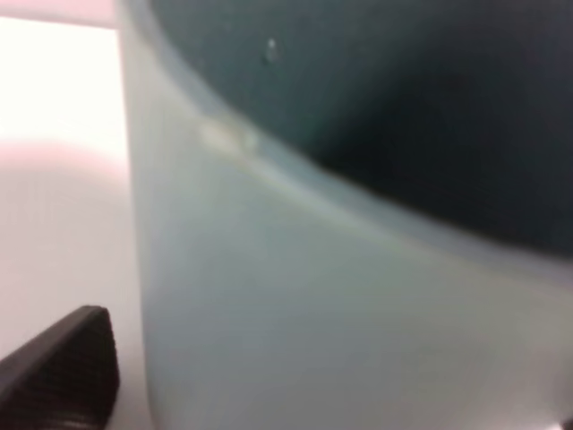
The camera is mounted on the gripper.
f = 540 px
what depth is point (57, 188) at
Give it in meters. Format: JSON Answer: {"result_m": 0.152}
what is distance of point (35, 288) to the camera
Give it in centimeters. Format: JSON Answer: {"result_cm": 12.7}
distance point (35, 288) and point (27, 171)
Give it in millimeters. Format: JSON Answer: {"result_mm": 42}
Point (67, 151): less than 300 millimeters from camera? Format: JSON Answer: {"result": true}
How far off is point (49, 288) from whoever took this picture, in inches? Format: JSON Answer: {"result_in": 5.0}
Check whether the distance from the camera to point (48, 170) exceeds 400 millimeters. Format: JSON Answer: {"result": false}
